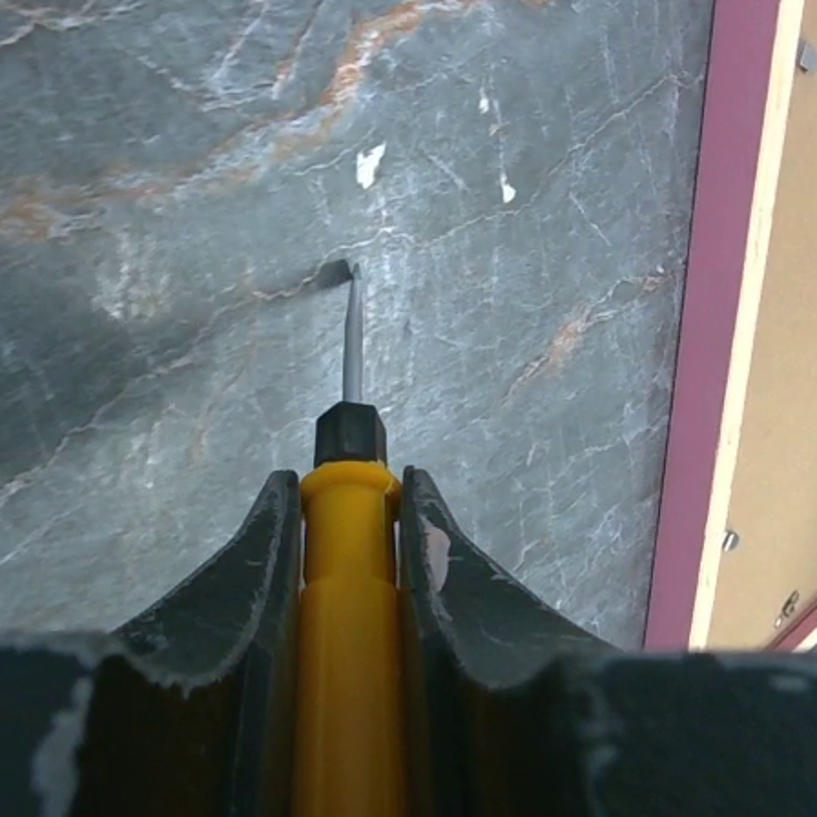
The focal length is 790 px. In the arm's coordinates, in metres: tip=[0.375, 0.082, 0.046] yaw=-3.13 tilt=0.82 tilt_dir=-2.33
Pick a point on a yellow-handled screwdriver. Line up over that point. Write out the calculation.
Yellow-handled screwdriver: at (351, 549)
Spot straight below the gripper: (250, 428)
Gap right in the picture ~ -0.019 m (measured parallel to the ground, though from here the point appears right of the landing spot)
Gap up in the picture ~ 0.006 m (measured parallel to the ground, though from here the point appears below the landing spot)
Picture right, in the arm's axes = (cos(yaw), sin(yaw)) = (cos(-3.13), sin(-3.13)) = (-1.000, -0.012)
Picture up, in the arm's axes = (-sin(yaw), cos(yaw)) = (0.012, -1.000)
Move = gap right * picture right + gap up * picture up = -0.019 * (-1.000, -0.012) + 0.006 * (0.012, -1.000) = (0.019, -0.006) m
Goal = tip + move = (0.375, 0.082) + (0.019, -0.006) = (0.394, 0.076) m
Distance to move = sqrt(0.019**2 + (-0.006)**2) = 0.01992 m
Lined up before moving (within 0.02 m)? 0.01992 < 0.02, so yes
